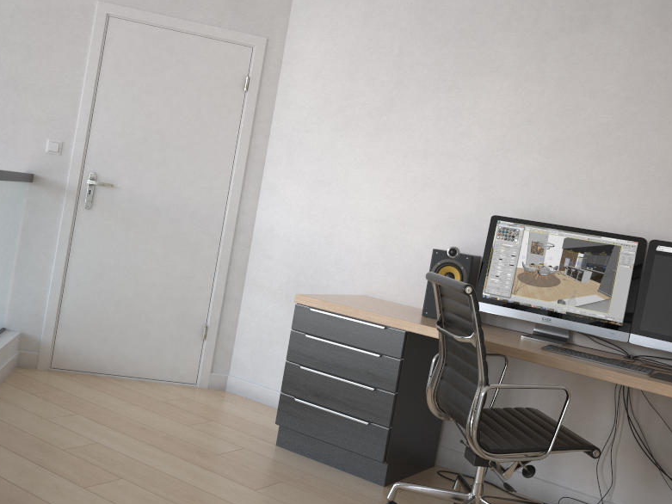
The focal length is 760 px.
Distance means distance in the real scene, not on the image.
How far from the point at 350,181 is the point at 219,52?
1.13 metres

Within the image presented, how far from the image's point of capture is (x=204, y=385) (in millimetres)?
4647

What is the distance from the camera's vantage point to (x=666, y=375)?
296 cm

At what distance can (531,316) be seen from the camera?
3456mm

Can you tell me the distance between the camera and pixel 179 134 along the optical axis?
4.52 metres

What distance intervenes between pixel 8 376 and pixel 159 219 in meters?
1.17

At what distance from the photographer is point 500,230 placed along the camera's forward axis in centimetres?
358

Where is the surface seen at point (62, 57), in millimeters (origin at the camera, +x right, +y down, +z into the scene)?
(-1547, -1104, 4371)

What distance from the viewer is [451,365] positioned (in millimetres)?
3064

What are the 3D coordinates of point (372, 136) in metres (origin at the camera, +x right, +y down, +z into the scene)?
(0.21, -0.64, 4.20)

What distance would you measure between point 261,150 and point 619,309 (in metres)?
2.32

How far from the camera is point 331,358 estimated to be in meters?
3.56

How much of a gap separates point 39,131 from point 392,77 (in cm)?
202

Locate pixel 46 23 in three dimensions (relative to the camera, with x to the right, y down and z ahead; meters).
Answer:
(-1.62, -1.29, 4.34)

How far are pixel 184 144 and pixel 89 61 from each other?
0.70 m

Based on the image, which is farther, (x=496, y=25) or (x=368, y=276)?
(x=368, y=276)

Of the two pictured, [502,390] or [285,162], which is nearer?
[502,390]

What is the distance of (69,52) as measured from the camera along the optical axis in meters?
4.38

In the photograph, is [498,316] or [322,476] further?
[498,316]

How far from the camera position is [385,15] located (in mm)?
4199

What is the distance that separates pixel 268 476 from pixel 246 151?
6.64 ft

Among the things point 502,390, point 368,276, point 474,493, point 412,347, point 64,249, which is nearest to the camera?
point 474,493

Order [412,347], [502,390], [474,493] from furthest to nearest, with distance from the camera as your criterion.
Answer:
[502,390] → [412,347] → [474,493]
